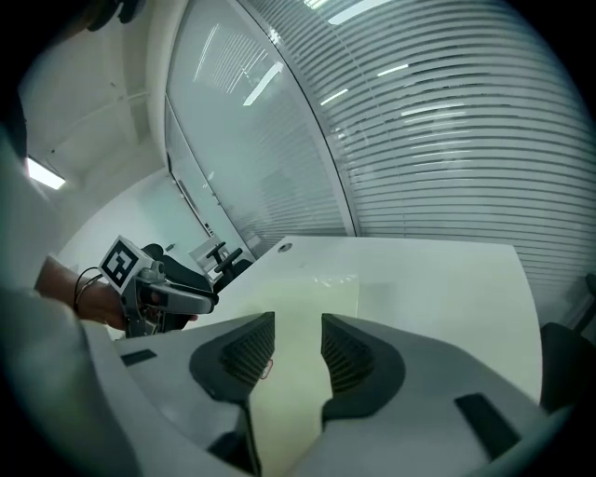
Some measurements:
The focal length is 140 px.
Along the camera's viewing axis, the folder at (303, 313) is 273 millimeters out.
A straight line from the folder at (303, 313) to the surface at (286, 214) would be 484 millimeters long.
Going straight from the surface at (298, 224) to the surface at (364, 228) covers 308 millimeters.
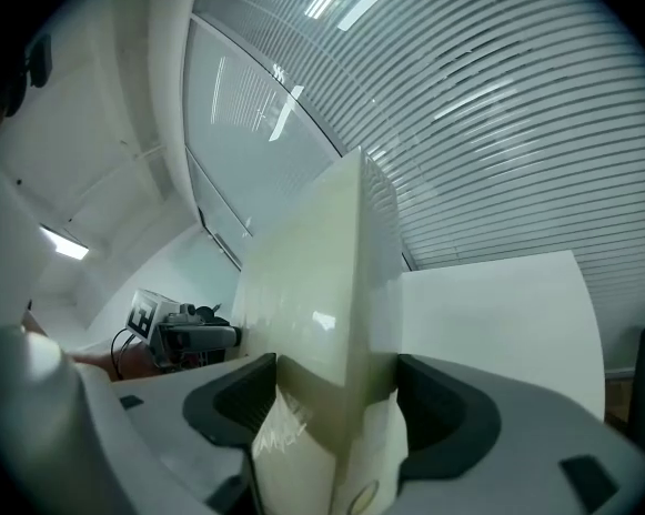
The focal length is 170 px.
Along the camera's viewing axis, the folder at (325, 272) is 100 millimeters out.
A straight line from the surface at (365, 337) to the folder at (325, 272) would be 44 millimeters long.
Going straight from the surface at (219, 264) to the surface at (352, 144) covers 3028 millimeters.
